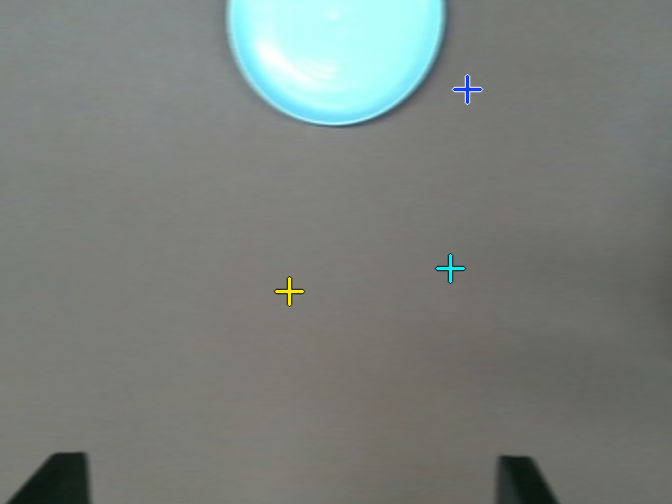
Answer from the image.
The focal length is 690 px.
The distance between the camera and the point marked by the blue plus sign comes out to 0.60 meters.
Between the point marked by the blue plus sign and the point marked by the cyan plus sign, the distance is 0.16 meters.
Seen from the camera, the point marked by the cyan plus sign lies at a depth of 0.63 meters.
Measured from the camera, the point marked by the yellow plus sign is 0.65 meters away.
